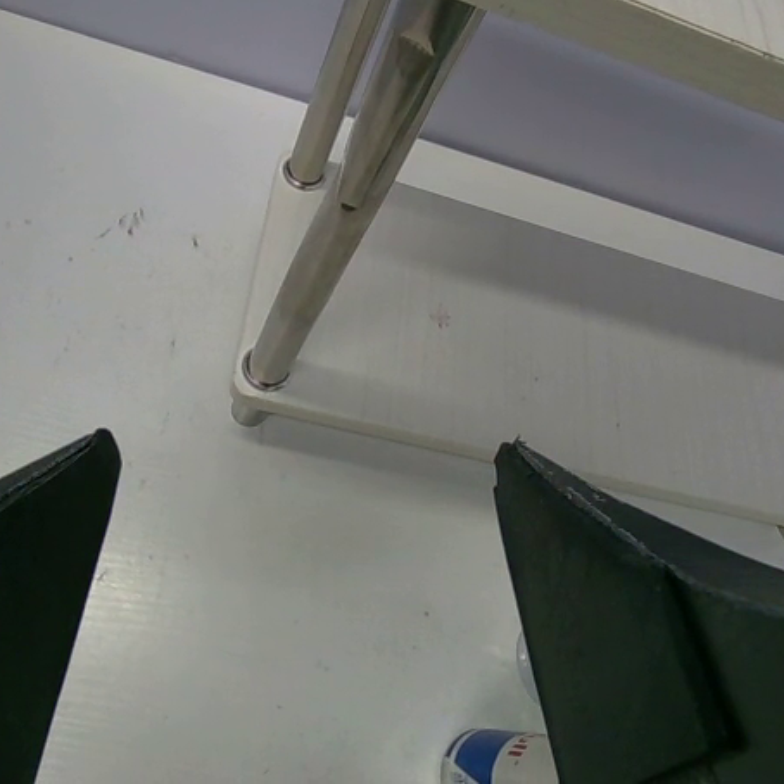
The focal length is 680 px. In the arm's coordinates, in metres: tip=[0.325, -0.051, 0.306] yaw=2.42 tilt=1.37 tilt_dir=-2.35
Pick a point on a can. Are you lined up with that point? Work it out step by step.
Can: at (484, 757)
Spot straight below the gripper: (176, 621)
Offset right in the picture ≈ 0.169 m
Offset up in the picture ≈ -0.067 m
Picture right, in the arm's axes = (cos(yaw), sin(yaw)) = (cos(2.42), sin(2.42)) = (-0.751, 0.661)
Picture up, in the arm's axes = (-sin(yaw), cos(yaw)) = (-0.661, -0.751)
Move = offset right * picture right + offset up * picture up = 0.169 * (-0.751, 0.661) + (-0.067) * (-0.661, -0.751) = (-0.083, 0.162) m
New position = tip + move = (0.325, -0.051) + (-0.083, 0.162) = (0.242, 0.111) m
Length of the move = sqrt((-0.083)^2 + 0.162^2) = 0.182 m
Lined up (within 0.02 m)? 0.182 >= 0.02, so no
